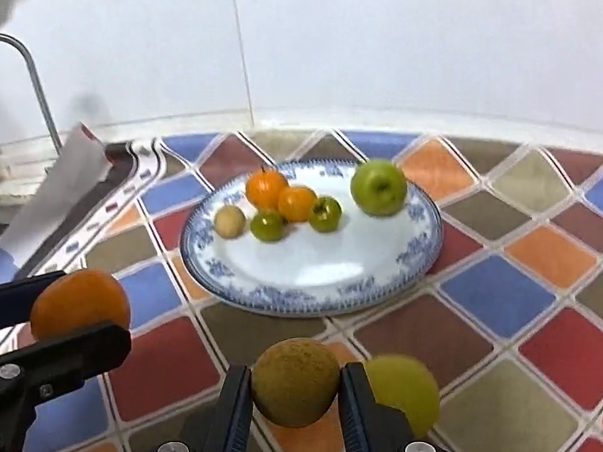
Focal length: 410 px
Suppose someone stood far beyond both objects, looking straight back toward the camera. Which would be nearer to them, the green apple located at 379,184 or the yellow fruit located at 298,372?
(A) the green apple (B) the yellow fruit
A
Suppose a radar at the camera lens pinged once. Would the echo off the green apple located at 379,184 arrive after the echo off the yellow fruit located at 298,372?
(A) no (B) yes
B
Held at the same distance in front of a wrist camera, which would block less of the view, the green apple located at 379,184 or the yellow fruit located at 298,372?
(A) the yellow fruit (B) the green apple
A
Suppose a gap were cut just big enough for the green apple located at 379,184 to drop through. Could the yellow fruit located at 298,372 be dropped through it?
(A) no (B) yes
B
